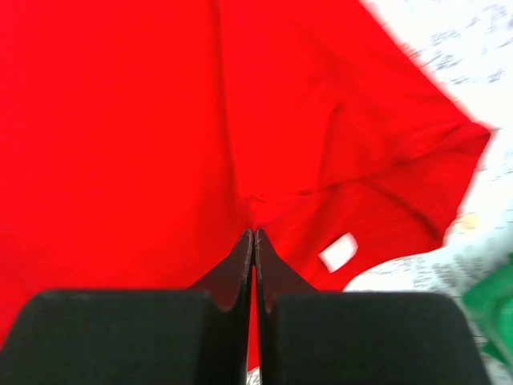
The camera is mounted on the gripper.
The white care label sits 0.239 m from the camera.
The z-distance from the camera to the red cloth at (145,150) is 0.252 m.
